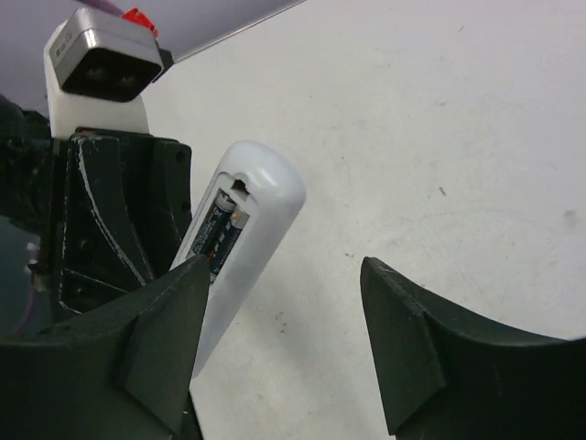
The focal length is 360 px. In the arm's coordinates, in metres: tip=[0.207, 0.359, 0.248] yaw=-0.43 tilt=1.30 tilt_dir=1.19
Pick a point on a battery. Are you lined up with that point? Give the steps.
Battery: pixel (222, 208)
Going straight down, the gripper lands at: (324, 336)
Offset right in the image ≈ -0.029 m
Offset up in the image ≈ 0.026 m
Image right, in the arm's axes = (cos(yaw), sin(yaw)) = (cos(-0.43), sin(-0.43)) = (0.909, -0.417)
Image up, in the arm's axes = (-sin(yaw), cos(yaw)) = (0.417, 0.909)
Move = offset right × image right + offset up × image up = -0.029 × (0.909, -0.417) + 0.026 × (0.417, 0.909) = (-0.016, 0.036) m
Target = tip + move = (0.207, 0.359) + (-0.016, 0.036) = (0.191, 0.395) m
Distance to move = √((-0.016)² + 0.036²) = 0.039 m
Lined up (within 0.02 m)? 0.039 ≥ 0.02, so no
